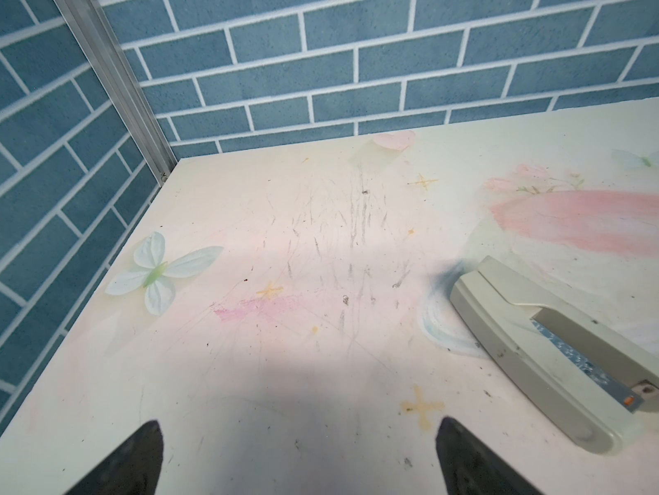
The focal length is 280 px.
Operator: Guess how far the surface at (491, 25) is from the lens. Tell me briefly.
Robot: The surface at (491, 25) sits about 35.7cm away.
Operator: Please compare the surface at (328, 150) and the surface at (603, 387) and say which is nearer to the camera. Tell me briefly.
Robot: Closer: the surface at (603, 387)
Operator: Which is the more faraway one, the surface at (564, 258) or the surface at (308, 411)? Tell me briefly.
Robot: Probably the surface at (564, 258).
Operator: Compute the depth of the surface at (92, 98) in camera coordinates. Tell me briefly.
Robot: It's roughly 35.6cm from the lens.
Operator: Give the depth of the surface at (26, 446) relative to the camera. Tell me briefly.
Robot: Its depth is about 16.1cm.
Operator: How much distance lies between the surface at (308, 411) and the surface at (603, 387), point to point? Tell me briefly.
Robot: 15.5cm or so.
